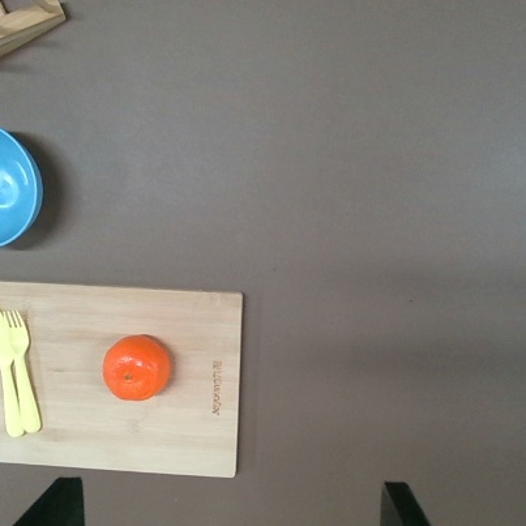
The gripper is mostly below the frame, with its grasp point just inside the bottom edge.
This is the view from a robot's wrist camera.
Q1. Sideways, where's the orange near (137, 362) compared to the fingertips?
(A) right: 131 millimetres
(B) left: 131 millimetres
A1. (B) left: 131 millimetres

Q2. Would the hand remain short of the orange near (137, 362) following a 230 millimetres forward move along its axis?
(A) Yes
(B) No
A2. (A) Yes

